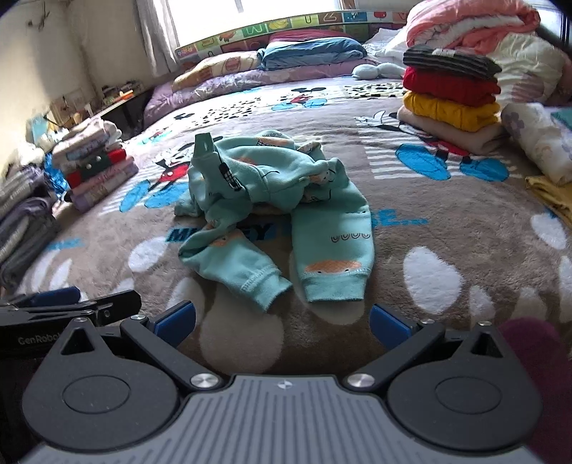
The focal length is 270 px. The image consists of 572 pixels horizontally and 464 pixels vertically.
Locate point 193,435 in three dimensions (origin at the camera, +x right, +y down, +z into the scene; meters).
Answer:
(-0.017, 0.036, 0.038)

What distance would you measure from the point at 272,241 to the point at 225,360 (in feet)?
0.516

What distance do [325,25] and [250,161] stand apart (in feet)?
5.527

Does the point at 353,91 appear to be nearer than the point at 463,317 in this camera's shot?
No

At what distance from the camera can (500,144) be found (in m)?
0.397

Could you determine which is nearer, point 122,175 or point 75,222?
point 75,222

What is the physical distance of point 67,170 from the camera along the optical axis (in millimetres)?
524

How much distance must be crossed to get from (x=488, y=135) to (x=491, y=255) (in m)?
0.313

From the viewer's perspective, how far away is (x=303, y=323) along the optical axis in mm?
251

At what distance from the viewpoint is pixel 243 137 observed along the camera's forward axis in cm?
36.4

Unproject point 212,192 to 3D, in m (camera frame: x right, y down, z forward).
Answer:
(-0.086, -0.059, 0.311)

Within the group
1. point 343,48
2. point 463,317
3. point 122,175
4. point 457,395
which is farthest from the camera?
point 343,48

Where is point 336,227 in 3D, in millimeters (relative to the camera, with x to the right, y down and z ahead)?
(63, -15, 310)

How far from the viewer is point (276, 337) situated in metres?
0.248

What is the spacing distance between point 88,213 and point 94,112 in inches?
65.16

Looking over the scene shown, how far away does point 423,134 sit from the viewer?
1.591 ft

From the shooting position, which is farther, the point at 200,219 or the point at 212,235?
the point at 200,219

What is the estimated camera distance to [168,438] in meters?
0.035

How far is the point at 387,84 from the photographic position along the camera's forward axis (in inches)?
34.34

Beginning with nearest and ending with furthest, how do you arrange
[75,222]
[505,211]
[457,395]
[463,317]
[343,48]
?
1. [457,395]
2. [463,317]
3. [505,211]
4. [75,222]
5. [343,48]

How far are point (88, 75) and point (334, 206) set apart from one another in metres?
2.624

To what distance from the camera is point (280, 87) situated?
1.100 m

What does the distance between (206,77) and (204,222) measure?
138.9cm
